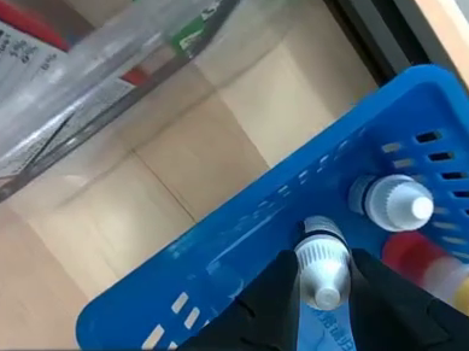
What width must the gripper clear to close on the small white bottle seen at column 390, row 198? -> 0.017 metres
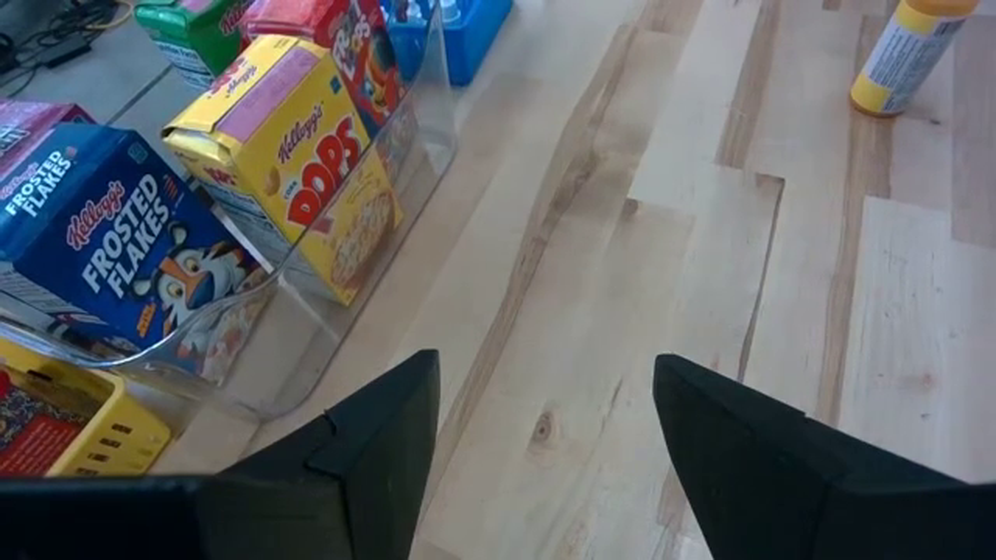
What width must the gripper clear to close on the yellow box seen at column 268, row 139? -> 0.077 metres
